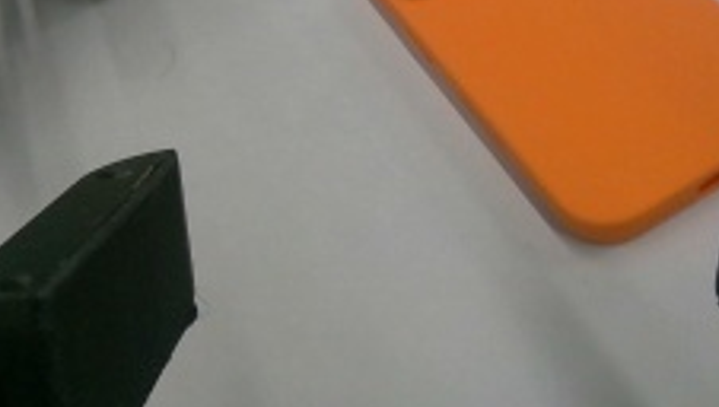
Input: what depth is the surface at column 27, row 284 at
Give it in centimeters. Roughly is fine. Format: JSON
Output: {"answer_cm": 7}
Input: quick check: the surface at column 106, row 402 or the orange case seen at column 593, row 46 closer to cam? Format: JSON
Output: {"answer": "surface at column 106, row 402"}
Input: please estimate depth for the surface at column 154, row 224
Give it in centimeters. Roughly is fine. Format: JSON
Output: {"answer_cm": 9}
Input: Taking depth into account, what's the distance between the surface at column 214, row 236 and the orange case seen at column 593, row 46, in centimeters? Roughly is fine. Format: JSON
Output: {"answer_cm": 13}
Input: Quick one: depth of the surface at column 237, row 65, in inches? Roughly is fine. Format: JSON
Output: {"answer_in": 10}
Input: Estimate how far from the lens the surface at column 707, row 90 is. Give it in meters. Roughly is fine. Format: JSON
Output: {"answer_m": 0.18}
